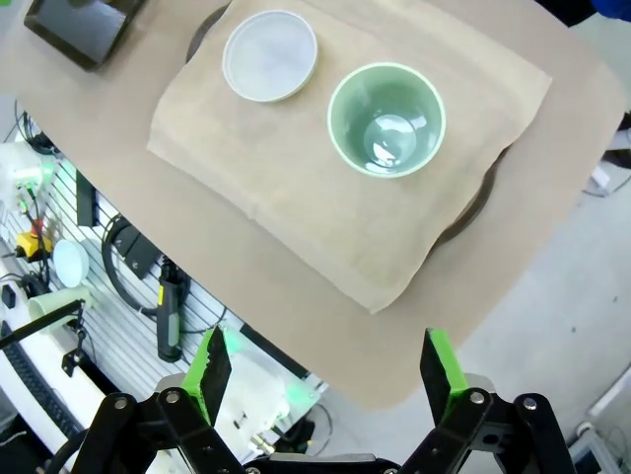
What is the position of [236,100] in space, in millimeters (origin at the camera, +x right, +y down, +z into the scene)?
(-109, -187, 429)

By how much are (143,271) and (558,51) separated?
80.7 centimetres

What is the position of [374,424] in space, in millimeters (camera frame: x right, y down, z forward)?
(243, 811, 1476)

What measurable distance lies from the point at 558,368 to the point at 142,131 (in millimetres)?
1651

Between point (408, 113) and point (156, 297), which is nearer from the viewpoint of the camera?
point (408, 113)

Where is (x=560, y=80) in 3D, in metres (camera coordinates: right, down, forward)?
(0.302, -0.207, 0.344)

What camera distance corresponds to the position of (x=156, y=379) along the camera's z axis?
0.74m

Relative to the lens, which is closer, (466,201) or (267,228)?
(466,201)

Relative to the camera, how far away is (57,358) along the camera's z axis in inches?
29.52

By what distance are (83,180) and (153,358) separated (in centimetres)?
44.1

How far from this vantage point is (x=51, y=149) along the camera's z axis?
678 mm

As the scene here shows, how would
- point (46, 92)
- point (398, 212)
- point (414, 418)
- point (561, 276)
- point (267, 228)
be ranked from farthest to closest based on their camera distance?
point (414, 418) → point (561, 276) → point (46, 92) → point (267, 228) → point (398, 212)

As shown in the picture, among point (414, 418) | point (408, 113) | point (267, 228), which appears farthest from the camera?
point (414, 418)

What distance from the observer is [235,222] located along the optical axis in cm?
47.0

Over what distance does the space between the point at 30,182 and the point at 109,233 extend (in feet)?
1.02

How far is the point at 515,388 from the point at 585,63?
4.504 ft

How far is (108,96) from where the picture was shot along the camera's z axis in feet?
1.58

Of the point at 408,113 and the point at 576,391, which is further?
the point at 576,391

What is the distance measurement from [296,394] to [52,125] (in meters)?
0.70

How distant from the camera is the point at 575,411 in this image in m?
1.24

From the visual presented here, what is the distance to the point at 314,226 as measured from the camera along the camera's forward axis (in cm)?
42.7

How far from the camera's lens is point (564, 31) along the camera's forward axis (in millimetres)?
327

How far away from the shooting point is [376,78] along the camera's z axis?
266mm
